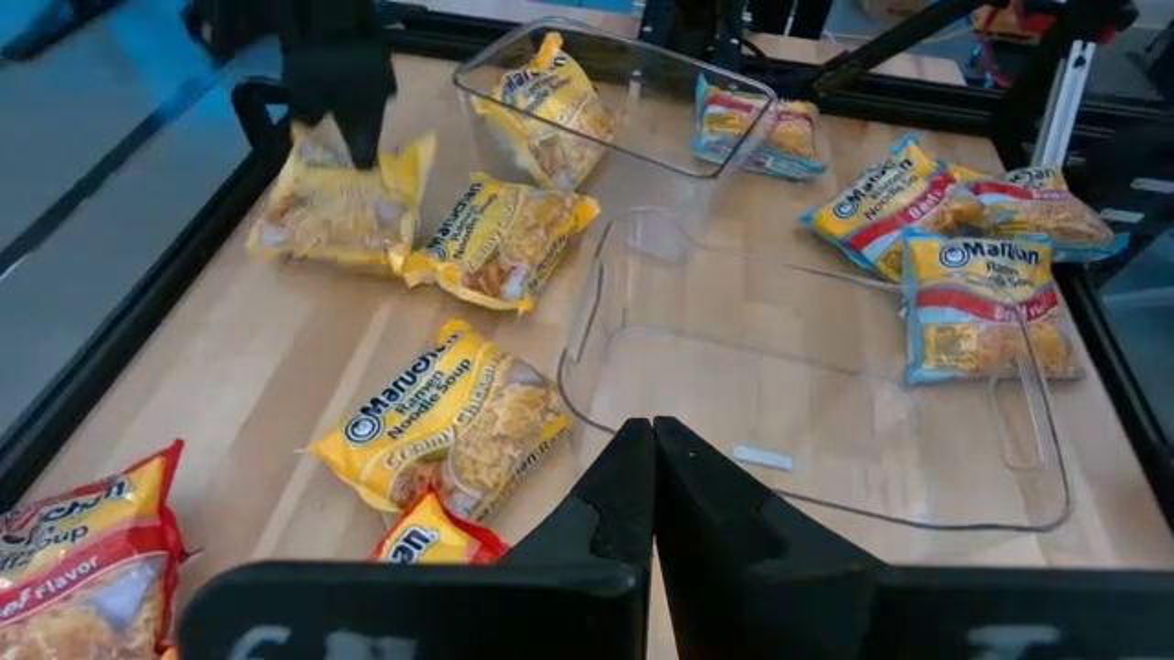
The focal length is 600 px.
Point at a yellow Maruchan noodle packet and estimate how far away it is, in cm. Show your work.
Position in the image: (454, 429)
Edges: (373, 505), (519, 360)
Size in the image = √((519 − 373)² + (505 − 360)²) = 206 px
True size ≈ 12.4 cm
Depth = focal length × true size / size in the image = 600 × 12.4 / 206 = 36.1 cm
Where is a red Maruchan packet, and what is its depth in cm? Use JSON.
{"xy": [92, 541], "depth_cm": 29.1}
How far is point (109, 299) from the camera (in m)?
1.58
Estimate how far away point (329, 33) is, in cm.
37.9
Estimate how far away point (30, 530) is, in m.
0.30
